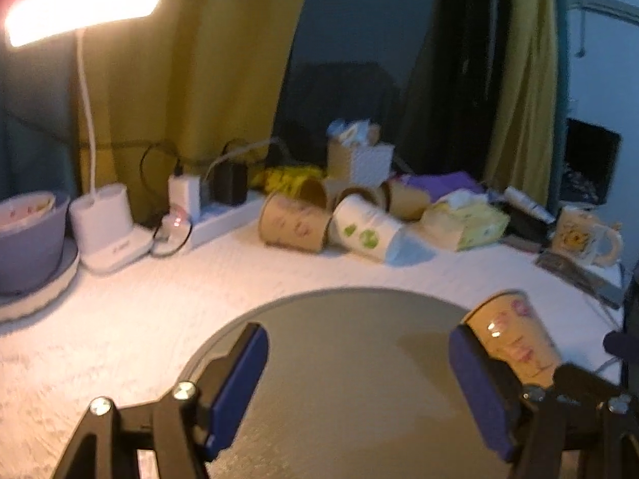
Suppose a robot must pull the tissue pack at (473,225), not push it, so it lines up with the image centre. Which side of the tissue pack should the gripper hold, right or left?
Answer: Left.
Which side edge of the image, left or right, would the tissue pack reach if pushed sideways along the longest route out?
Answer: Left.
